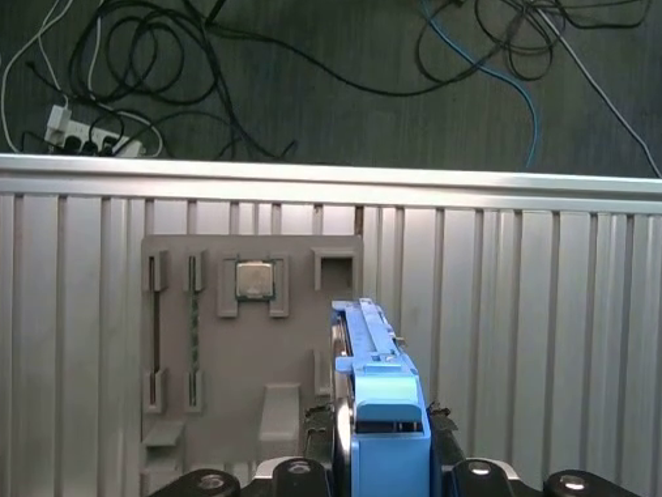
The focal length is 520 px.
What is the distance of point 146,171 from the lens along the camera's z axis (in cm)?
48.8

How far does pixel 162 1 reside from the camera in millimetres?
1299

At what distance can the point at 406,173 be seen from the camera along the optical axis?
50.3 centimetres

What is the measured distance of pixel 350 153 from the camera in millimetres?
1339

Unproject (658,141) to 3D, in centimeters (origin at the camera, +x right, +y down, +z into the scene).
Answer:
(91.0, -29.5, 138.9)

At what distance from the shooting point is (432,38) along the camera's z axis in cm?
133.9

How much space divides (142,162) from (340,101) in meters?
0.917

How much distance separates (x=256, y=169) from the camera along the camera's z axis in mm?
493

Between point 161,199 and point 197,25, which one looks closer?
point 161,199

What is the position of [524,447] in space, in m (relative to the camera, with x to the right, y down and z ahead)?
(0.196, 0.202, 0.520)

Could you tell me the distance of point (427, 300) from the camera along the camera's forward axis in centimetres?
51.0

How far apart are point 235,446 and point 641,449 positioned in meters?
0.416

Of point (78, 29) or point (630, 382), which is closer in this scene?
point (630, 382)

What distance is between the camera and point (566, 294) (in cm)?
51.7

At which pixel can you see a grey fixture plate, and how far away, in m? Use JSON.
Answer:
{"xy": [255, 309], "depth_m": 0.491}

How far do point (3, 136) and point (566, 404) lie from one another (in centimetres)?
138.2

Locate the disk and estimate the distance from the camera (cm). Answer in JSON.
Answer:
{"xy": [389, 420], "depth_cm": 13.0}

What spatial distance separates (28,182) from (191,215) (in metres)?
0.152

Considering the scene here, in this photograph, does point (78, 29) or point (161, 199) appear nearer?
point (161, 199)
